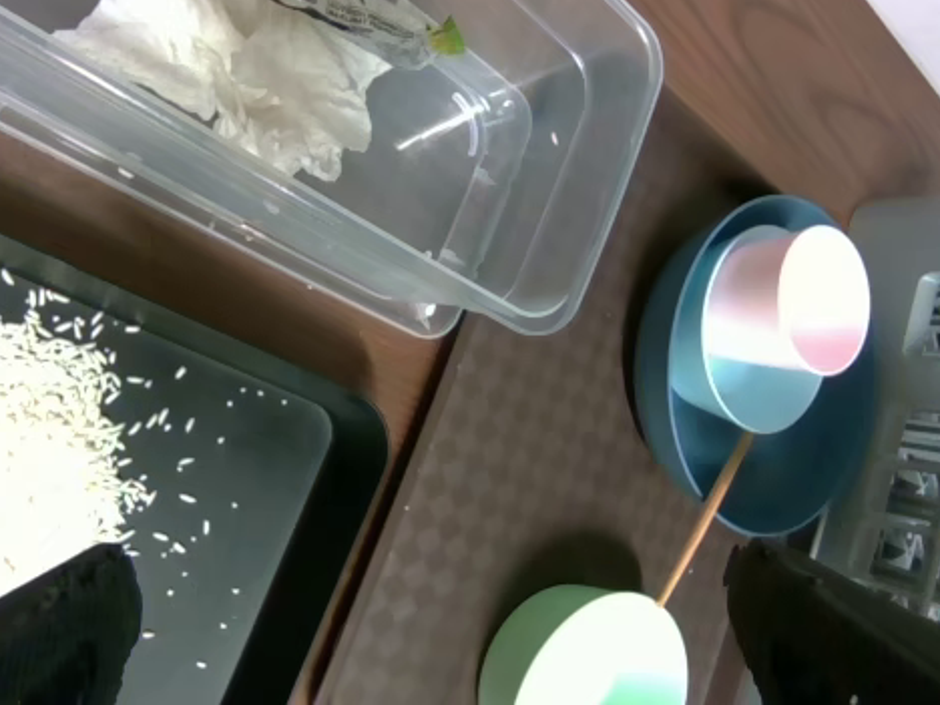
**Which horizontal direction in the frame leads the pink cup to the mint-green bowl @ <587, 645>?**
left

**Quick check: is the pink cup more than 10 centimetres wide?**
no

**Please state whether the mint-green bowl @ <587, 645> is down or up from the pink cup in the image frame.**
down

